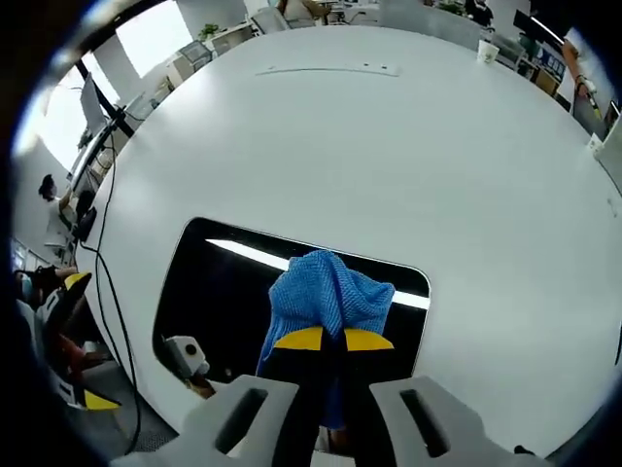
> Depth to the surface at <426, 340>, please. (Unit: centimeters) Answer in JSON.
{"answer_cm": 11.8}
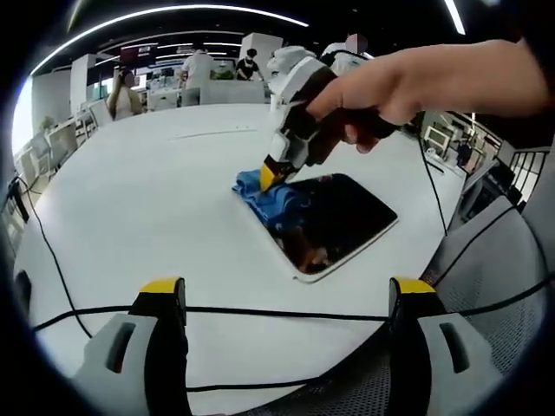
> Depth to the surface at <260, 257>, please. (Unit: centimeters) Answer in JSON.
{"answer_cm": 20.7}
